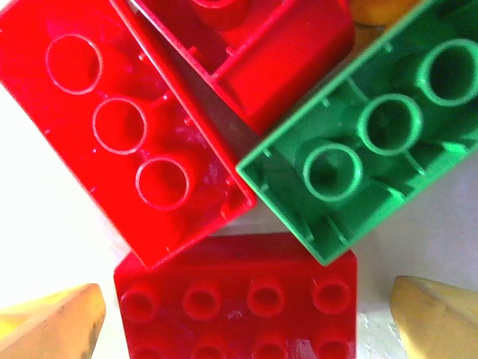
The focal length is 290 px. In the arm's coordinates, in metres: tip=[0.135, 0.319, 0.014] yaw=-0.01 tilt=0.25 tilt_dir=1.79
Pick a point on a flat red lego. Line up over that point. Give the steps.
Flat red lego: at (237, 311)
Spot straight below the gripper: (246, 294)
Gap right in the image ≈ -0.001 m
Gap up in the image ≈ 0.002 m
Image right, in the arm's axes = (cos(yaw), sin(yaw)) = (cos(-0.01), sin(-0.01)) = (1.000, -0.010)
Image up, in the arm's axes = (-sin(yaw), cos(yaw)) = (0.010, 1.000)
Move = gap right × image right + gap up × image up = -0.001 × (1.000, -0.010) + 0.002 × (0.010, 1.000) = (-0.001, 0.002) m
Goal = tip + move = (0.135, 0.319) + (-0.001, 0.002) = (0.134, 0.321) m
Length of the move = √((-0.001)² + 0.002²) = 0.002 m
Already lined up (within 0.02 m)? 0.002 < 0.02, so yes
